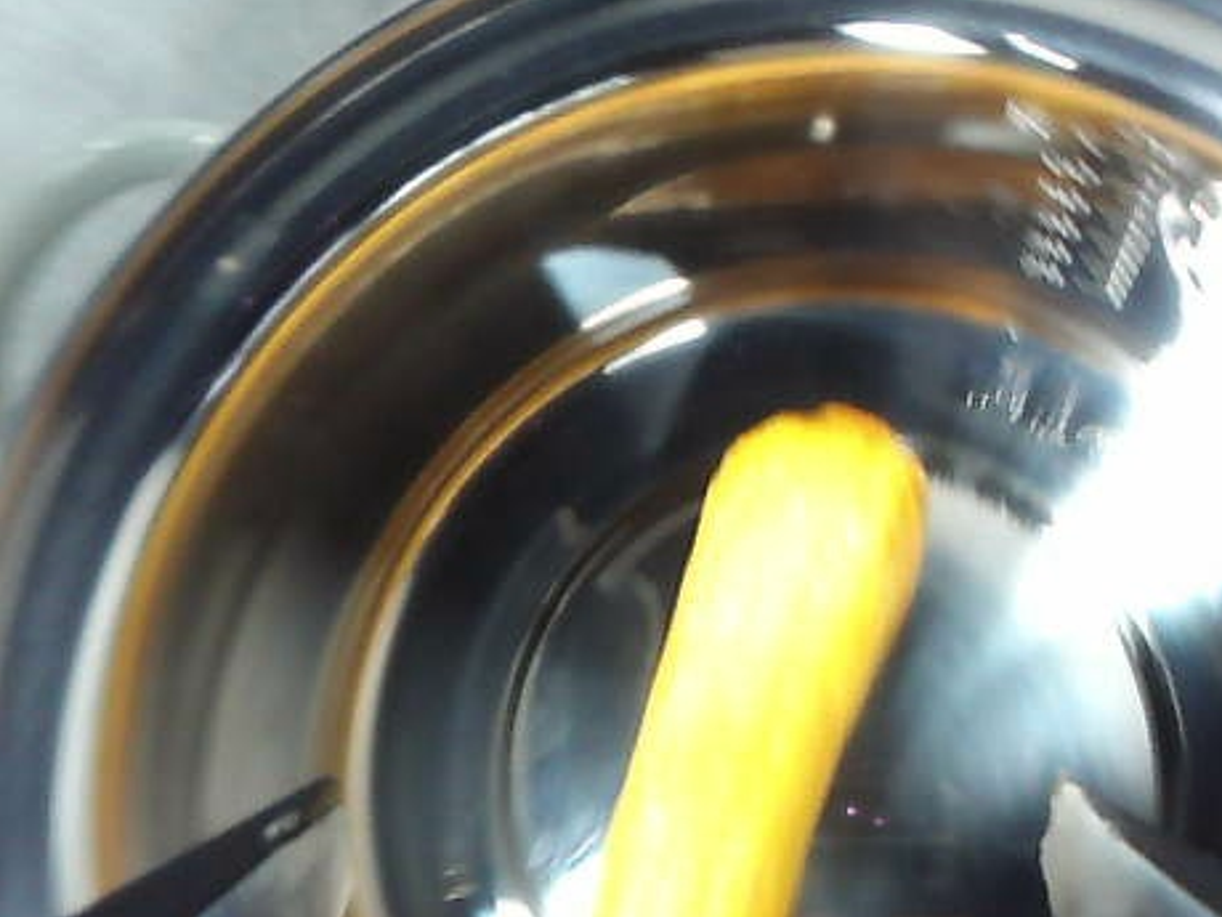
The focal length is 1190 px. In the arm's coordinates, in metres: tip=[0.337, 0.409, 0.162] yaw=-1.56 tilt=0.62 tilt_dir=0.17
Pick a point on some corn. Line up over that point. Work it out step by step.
Corn: at (745, 796)
Going straight down, the gripper lands at: (733, 829)
Offset right in the image ≈ 0.001 m
Offset up in the image ≈ 0.005 m
Image right, in the arm's axes = (cos(yaw), sin(yaw)) = (cos(-1.56), sin(-1.56)) = (0.011, -1.000)
Image up, in the arm's axes = (-sin(yaw), cos(yaw)) = (1.000, 0.011)
Move = offset right * image right + offset up * image up = 0.001 * (0.011, -1.000) + 0.005 * (1.000, 0.011) = (0.005, -0.001) m
Goal = tip + move = (0.337, 0.409) + (0.005, -0.001) = (0.342, 0.408) m
Length of the move = sqrt(0.005^2 + (-0.001)^2) = 0.005 m
Lined up already (within 0.02 m)? 0.005 < 0.02, so yes
